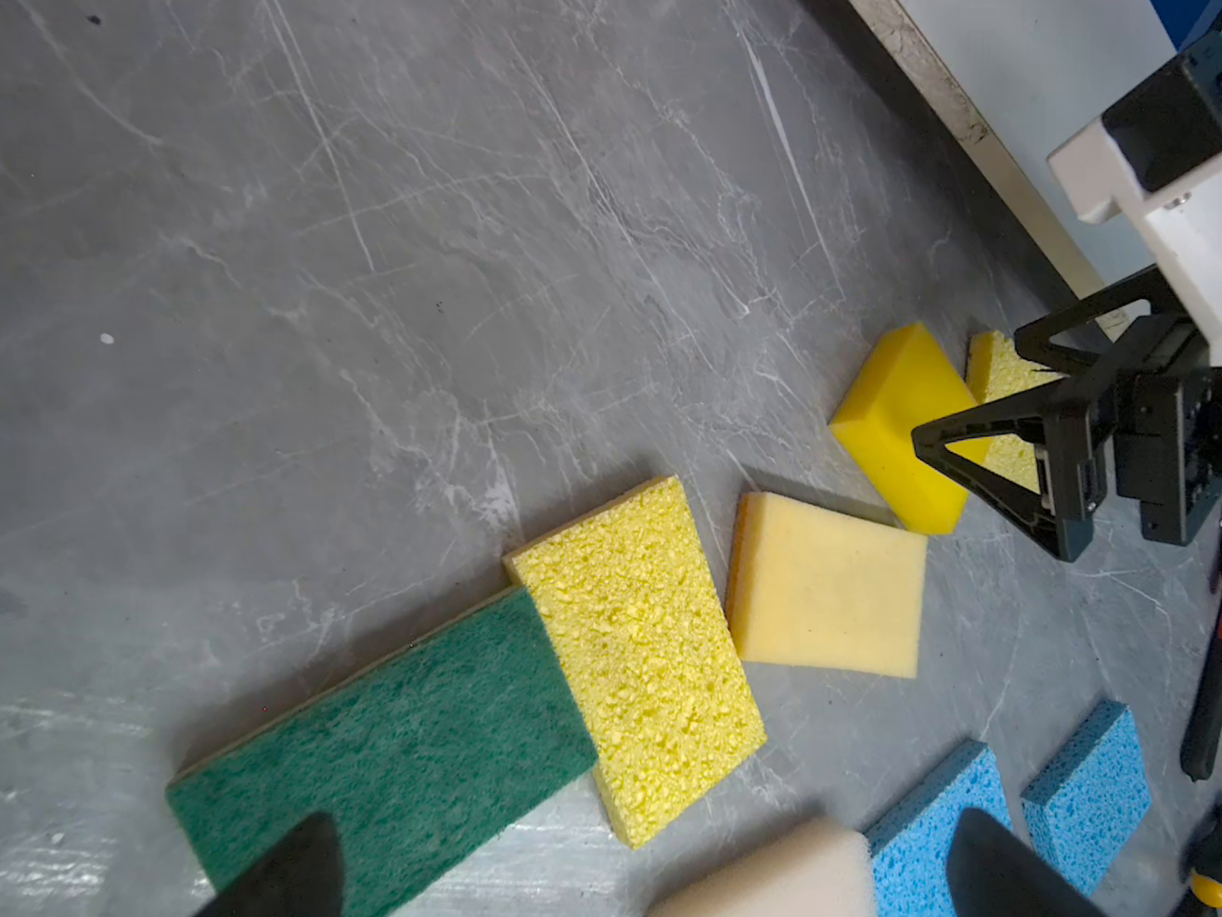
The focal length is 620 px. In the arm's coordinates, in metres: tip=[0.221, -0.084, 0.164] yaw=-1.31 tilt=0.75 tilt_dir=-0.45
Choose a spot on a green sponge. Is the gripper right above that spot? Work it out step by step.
Green sponge: pixel (377, 746)
Going straight down, the gripper lands at: (448, 683)
Error right in the picture ≈ -0.021 m
Error up in the picture ≈ -0.016 m
Picture right, in the arm's axes = (cos(yaw), sin(yaw)) = (cos(-1.31), sin(-1.31)) = (0.258, -0.966)
Picture up, in the arm's axes = (-sin(yaw), cos(yaw)) = (0.966, 0.258)
Move = error right × picture right + error up × picture up = -0.021 × (0.258, -0.966) + (-0.016) × (0.966, 0.258) = (-0.021, 0.016) m
New position = tip + move = (0.221, -0.084) + (-0.021, 0.016) = (0.200, -0.068) m
Length of the move = √((-0.021)² + 0.016²) = 0.026 m
Lined up (within 0.02 m)? 0.026 ≥ 0.02, so no
